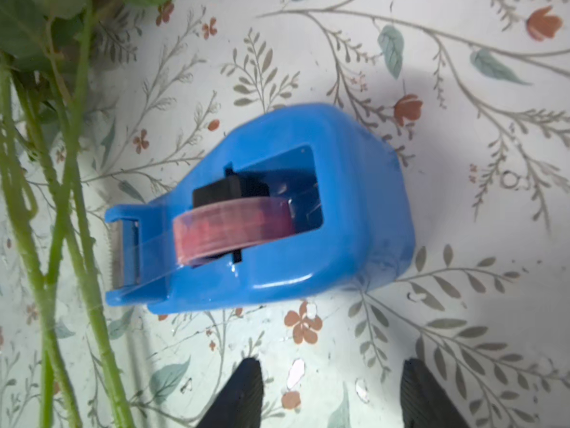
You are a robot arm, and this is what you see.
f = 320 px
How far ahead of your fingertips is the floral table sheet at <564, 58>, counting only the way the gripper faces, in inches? Looks like 2.2 in.
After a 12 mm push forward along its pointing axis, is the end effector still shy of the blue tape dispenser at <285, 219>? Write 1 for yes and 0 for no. 1
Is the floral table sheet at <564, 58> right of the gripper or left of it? Right!
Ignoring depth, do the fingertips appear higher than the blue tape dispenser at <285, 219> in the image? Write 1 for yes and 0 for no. 0.
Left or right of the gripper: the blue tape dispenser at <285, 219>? Left.
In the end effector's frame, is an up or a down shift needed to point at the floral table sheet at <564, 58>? In the tool frame, the vertical direction toward the floral table sheet at <564, 58> is up.
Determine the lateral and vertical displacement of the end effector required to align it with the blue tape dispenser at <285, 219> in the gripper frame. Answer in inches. The gripper should go 0.6 in left and 1.4 in up.
